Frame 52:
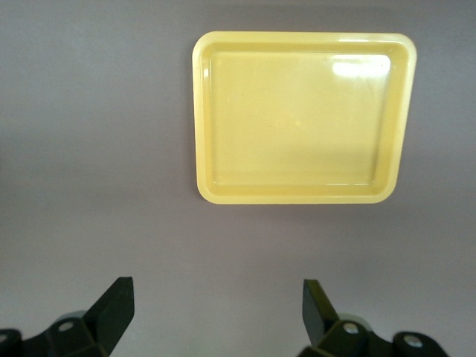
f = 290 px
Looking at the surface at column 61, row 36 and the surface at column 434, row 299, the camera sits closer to the surface at column 61, row 36.
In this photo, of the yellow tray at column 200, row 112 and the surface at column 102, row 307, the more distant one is the yellow tray at column 200, row 112.
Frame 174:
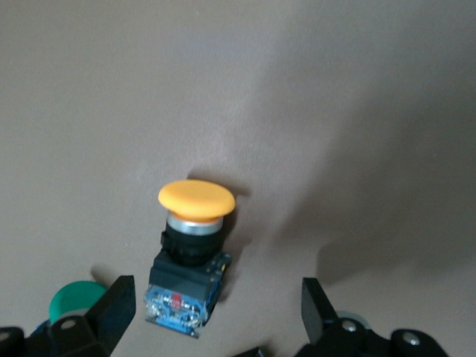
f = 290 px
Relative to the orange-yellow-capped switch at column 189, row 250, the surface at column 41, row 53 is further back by 44 millimeters.
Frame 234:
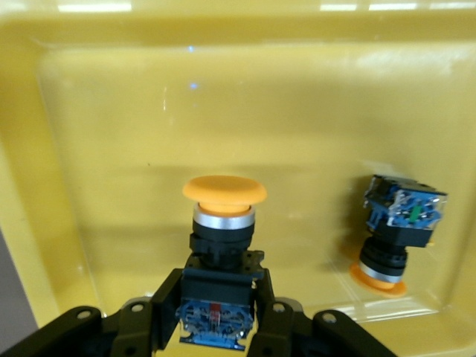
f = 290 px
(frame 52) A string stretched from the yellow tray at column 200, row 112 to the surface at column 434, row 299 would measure 595 millimeters.
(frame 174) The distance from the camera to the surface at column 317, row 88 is 142 millimeters.
